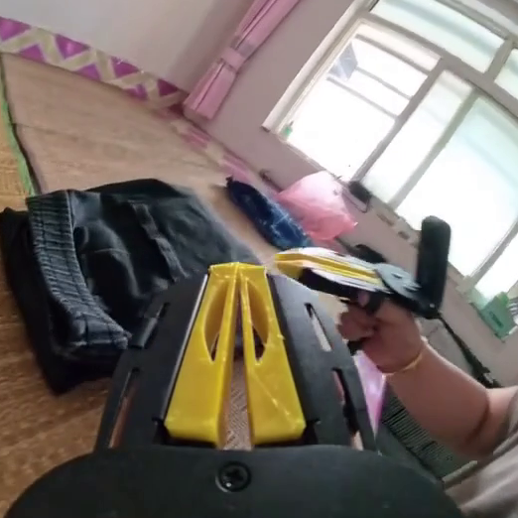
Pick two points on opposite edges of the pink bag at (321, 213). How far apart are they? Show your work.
Physical size ≈ 32.4 cm
Endpoints: (300, 180), (337, 237)
Size in pixels = sqrt((337 - 300)^2 + (237 - 180)^2) = 68 px
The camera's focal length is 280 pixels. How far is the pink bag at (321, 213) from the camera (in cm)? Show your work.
Distance from the camera = focal length * physical size / size in pixels = 280 * 32.4 / 68 = 133.4 cm
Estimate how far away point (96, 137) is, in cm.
70.4
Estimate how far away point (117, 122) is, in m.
0.946
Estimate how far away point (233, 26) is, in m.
1.843
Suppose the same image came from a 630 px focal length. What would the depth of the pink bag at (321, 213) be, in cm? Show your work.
Distance from the camera = focal length * physical size / size in pixels = 630 * 32.4 / 68 = 300.2 cm
